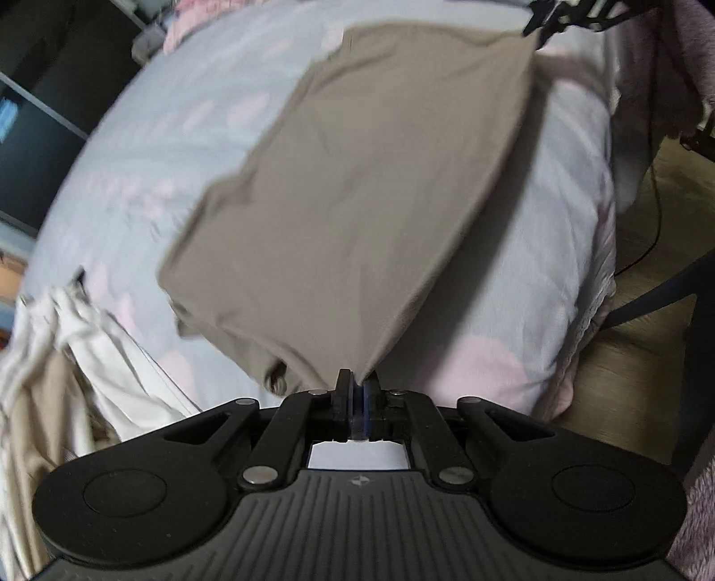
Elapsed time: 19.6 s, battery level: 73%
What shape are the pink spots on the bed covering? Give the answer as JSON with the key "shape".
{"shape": "round"}
What's the depth to the grey bedspread at (x=558, y=250) in centimetres? Roughly is fine.
19 cm.
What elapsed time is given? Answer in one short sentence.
The elapsed time is 19.6 s.
What's the depth to the taupe shirt at (x=357, y=188) in centimetres? Roughly is fine.
23 cm.
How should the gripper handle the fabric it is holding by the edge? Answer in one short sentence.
Keep a firm grip on the edge and move slowly so the fabric does not slip or get pulled too tight.
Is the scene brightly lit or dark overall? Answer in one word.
Bright
